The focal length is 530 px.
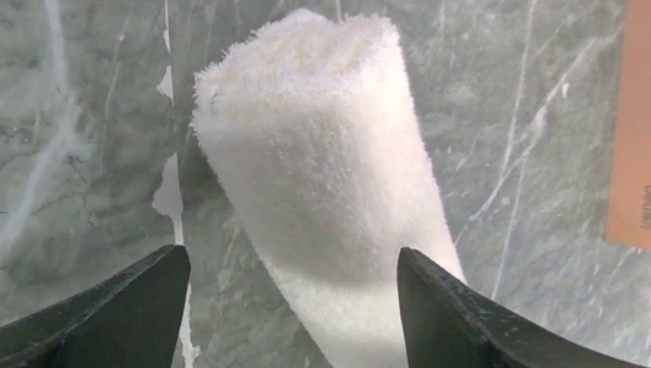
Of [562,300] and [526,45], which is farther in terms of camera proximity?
[562,300]

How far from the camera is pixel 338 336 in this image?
0.19 metres

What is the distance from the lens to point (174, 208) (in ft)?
0.60

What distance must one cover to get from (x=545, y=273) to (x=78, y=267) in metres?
0.29

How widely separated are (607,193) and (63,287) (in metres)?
0.37

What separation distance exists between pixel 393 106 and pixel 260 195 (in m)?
0.05

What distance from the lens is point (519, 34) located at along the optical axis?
11.67 inches

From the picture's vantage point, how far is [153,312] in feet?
0.39

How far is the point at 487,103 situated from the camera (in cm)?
28.6

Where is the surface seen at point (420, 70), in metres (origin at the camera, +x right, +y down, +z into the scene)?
(0.044, -0.053, 0.250)

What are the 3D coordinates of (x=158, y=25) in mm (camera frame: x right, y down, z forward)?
(-54, -52, 171)

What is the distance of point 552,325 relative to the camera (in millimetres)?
366

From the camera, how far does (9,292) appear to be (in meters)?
0.15

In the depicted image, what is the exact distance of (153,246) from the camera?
17.9 cm

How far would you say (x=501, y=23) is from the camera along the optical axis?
0.934 ft

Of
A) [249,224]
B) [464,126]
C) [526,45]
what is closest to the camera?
[249,224]

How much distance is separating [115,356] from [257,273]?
0.372 feet

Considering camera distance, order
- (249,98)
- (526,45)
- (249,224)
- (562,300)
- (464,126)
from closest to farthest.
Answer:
(249,98), (249,224), (464,126), (526,45), (562,300)

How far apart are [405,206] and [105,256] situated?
0.10 metres

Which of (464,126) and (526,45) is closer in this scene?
(464,126)

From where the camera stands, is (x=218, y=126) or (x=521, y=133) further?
(x=521, y=133)

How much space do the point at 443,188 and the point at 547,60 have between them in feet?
0.37

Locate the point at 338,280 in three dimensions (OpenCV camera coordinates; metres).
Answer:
(0.004, 0.032, 0.172)
